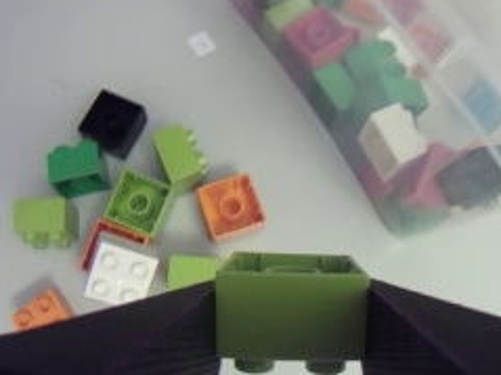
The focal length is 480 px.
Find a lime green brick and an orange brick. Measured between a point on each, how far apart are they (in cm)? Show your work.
Lime green brick: at (175, 139), depth ≈ 26.5 cm
Orange brick: at (229, 206), depth ≈ 27.3 cm
Gap in the image plane ≈ 4.9 cm
Depth gap = 27.3 − 26.5 = 0.8 cm
Total distance = √(gap in the image plane² + depth gap²) = √(4.9² + 0.8²) = 5.0 cm
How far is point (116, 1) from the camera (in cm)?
33.3
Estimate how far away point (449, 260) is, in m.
0.30
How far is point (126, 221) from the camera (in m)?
0.26
